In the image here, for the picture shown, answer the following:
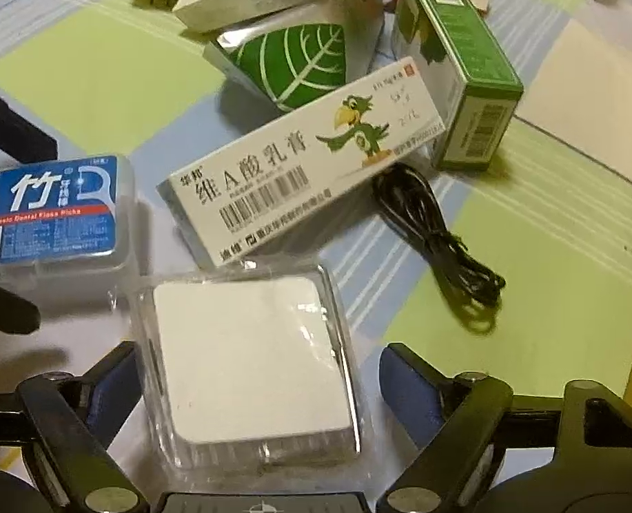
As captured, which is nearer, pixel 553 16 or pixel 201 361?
pixel 201 361

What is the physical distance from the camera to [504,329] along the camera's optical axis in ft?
0.665

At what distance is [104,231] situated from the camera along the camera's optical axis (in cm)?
17.2

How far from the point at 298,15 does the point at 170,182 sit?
0.393 feet

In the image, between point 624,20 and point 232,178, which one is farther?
point 624,20

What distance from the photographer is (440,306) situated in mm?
206

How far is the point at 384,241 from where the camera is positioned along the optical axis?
0.727 ft

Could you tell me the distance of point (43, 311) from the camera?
187 mm

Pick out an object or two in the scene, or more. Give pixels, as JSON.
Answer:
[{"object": "clear pad case", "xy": [257, 359]}]

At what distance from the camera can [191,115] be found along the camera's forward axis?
0.257 metres

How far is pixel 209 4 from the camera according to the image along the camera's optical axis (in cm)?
27.1

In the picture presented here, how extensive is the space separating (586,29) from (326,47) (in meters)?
0.263

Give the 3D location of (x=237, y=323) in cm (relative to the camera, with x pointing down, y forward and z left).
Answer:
(1.7, 13.2, 2.0)

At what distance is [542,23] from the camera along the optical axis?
351mm

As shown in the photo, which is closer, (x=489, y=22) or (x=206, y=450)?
(x=206, y=450)

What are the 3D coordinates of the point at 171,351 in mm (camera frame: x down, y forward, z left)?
(24, 123, 35)

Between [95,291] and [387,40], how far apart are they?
0.787 ft

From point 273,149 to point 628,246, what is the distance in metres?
0.188
